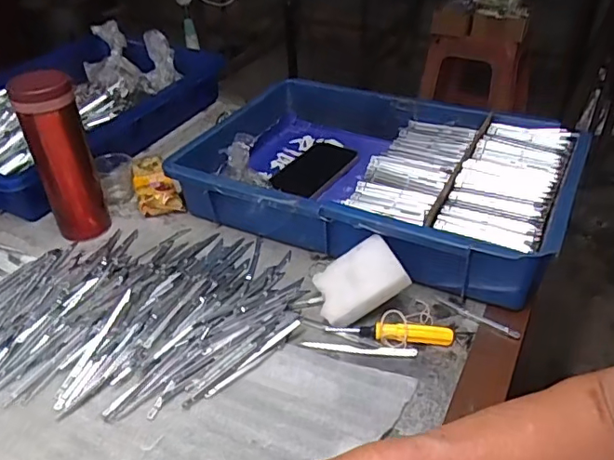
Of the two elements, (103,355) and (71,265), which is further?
(71,265)

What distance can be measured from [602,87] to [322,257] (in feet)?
4.538

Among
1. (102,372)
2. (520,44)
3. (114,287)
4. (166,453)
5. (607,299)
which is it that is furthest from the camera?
(520,44)

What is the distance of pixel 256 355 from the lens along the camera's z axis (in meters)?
0.476

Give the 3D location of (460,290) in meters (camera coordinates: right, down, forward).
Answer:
(0.150, 0.059, 0.526)

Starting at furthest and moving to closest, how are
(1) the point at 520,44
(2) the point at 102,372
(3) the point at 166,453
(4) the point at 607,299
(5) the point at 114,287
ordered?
(1) the point at 520,44 > (4) the point at 607,299 > (5) the point at 114,287 > (2) the point at 102,372 > (3) the point at 166,453

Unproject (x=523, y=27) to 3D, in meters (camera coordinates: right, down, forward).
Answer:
(0.585, -0.549, 1.461)

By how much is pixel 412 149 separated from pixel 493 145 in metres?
0.095

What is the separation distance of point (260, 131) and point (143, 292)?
33.5cm

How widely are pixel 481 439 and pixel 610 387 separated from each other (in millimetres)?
84

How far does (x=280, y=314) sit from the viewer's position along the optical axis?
1.662ft

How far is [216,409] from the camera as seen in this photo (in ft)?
1.427

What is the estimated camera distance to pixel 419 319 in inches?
20.04

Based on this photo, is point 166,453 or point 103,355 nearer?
point 166,453

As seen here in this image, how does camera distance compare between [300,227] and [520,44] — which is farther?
[520,44]

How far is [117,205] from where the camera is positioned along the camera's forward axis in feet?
2.238

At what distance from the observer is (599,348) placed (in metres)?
1.222

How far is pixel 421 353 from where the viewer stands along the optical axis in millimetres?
475

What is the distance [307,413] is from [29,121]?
387 millimetres

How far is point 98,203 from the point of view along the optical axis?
62.8 centimetres

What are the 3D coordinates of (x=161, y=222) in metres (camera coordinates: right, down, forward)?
(-0.176, -0.009, 0.652)

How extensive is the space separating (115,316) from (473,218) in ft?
1.139

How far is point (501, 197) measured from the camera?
538 millimetres
